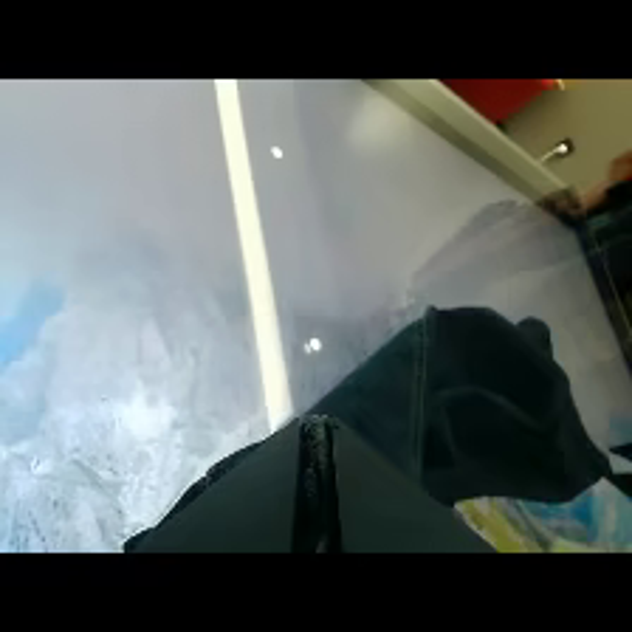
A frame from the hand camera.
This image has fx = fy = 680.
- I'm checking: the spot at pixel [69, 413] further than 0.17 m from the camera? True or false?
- True.
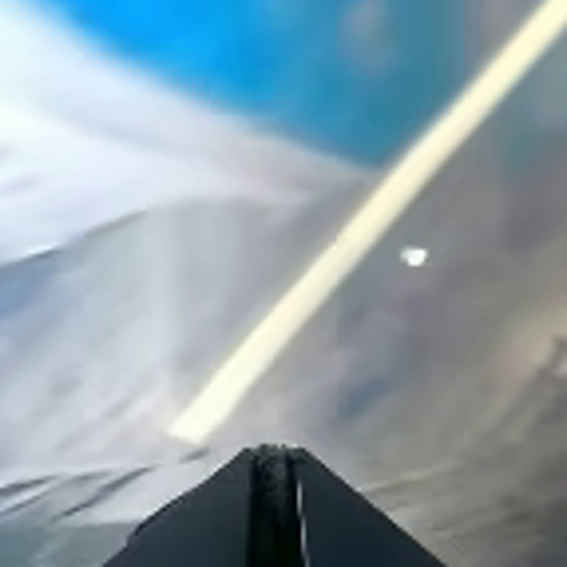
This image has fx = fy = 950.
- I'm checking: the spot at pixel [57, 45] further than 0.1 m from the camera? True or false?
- True.
